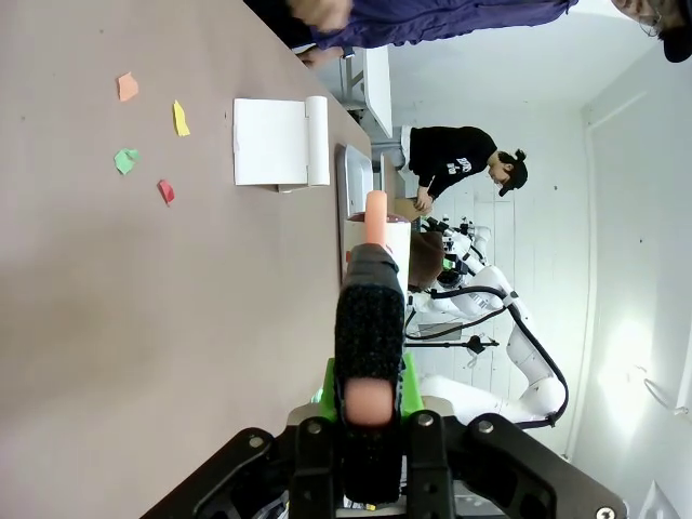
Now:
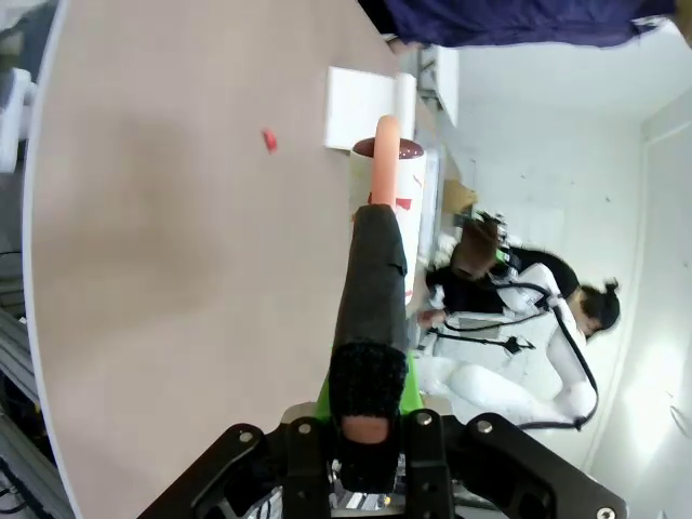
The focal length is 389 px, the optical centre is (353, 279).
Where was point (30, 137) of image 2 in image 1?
out of view
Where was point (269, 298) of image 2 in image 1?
[192, 358]
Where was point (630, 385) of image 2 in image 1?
[601, 367]
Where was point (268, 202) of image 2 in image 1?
[176, 258]
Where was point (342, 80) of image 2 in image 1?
[249, 111]
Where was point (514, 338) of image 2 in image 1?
[476, 337]
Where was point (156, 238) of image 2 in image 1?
[50, 323]
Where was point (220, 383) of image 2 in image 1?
[151, 455]
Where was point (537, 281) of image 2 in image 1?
[489, 283]
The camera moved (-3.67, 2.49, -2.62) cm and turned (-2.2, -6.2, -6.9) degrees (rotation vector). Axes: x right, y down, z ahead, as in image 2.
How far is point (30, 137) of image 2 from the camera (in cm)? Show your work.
Same point in image 1: out of view, so can't triangulate
Depth ≈ 13.9 cm
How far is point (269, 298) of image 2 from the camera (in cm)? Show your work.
Same point in image 1: (192, 358)
Lens distortion: too large to triangulate
Depth ≈ 38.5 cm
